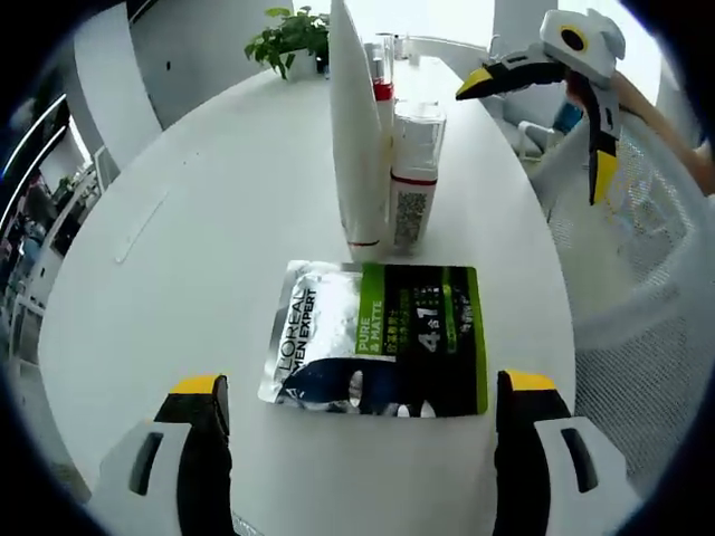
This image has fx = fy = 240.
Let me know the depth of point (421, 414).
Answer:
5.1 inches
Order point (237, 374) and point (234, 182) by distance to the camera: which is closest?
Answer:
point (237, 374)
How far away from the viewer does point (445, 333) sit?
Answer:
6.3 inches
